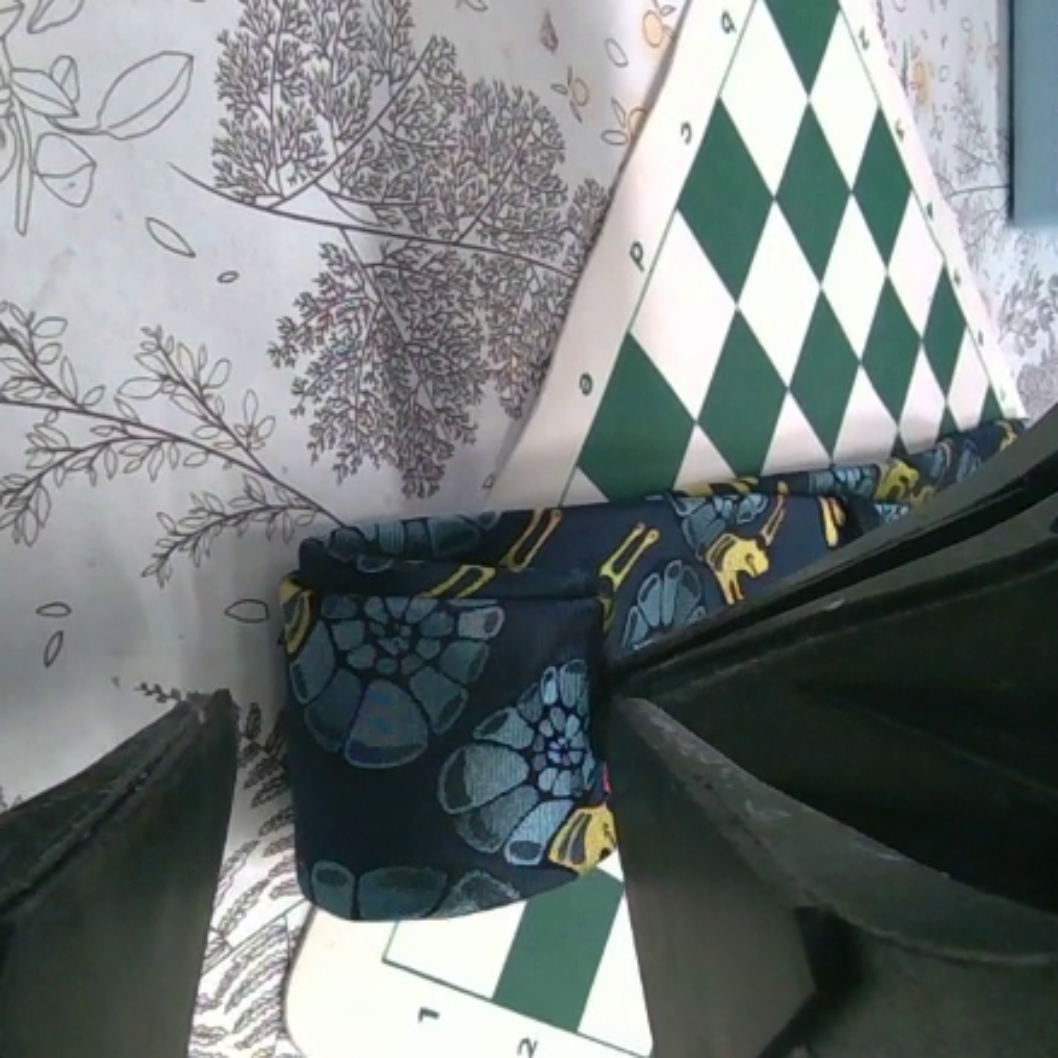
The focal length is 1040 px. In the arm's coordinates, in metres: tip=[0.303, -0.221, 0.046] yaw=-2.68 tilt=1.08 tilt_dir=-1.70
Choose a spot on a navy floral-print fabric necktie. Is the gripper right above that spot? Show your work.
Navy floral-print fabric necktie: pixel (460, 614)
Going straight down, the gripper lands at: (404, 719)
Gap right in the image ≈ 0.006 m
Gap up in the image ≈ 0.015 m
Image right, in the arm's axes = (cos(yaw), sin(yaw)) = (cos(-2.68), sin(-2.68)) = (-0.895, -0.445)
Image up, in the arm's axes = (-sin(yaw), cos(yaw)) = (0.445, -0.895)
Move = gap right * image right + gap up * image up = 0.006 * (-0.895, -0.445) + 0.015 * (0.445, -0.895) = (0.001, -0.016) m
Goal = tip + move = (0.303, -0.221) + (0.001, -0.016) = (0.304, -0.237) m
Length of the move = sqrt(0.001^2 + (-0.016)^2) = 0.016 m
Lined up (within 0.02 m)? 0.016 < 0.02, so yes
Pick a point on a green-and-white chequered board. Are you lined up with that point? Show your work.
Green-and-white chequered board: pixel (779, 336)
Going straight down, the gripper lands at: (404, 719)
Gap right in the image ≈ 0.176 m
Gap up in the image ≈ 0.083 m
Image right, in the arm's axes = (cos(yaw), sin(yaw)) = (cos(-2.68), sin(-2.68)) = (-0.895, -0.445)
Image up, in the arm's axes = (-sin(yaw), cos(yaw)) = (0.445, -0.895)
Move = gap right * image right + gap up * image up = 0.176 * (-0.895, -0.445) + 0.083 * (0.445, -0.895) = (-0.121, -0.153) m
Goal = tip + move = (0.303, -0.221) + (-0.121, -0.153) = (0.182, -0.374) m
Length of the move = sqrt((-0.121)^2 + (-0.153)^2) = 0.195 m
Lined up (within 0.02 m)? 0.195 >= 0.02, so no
